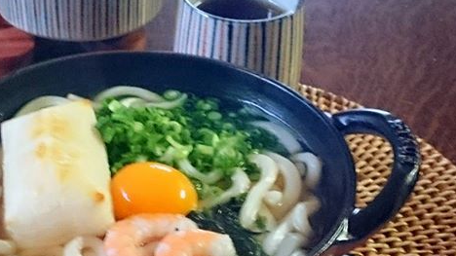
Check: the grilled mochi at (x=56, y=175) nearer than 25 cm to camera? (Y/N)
N
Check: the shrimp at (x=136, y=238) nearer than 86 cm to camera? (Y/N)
Y
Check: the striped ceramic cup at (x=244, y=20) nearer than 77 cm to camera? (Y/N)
Y
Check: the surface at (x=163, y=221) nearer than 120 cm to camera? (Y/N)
Y
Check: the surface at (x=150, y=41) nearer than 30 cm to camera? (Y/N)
N
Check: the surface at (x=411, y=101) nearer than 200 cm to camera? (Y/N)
Y
